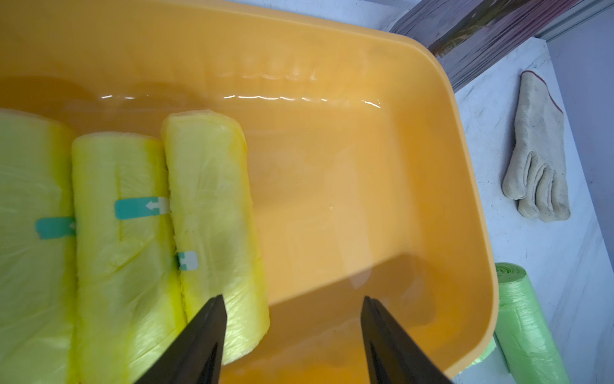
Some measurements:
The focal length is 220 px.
Operator: Suppose the glove gets nudged to the left in the picture; would it end up more centred?
Robot: Yes.
Operator: Suppose the glove gets bumped rightward in the photo. Does that move it toward the centre?
Robot: No.
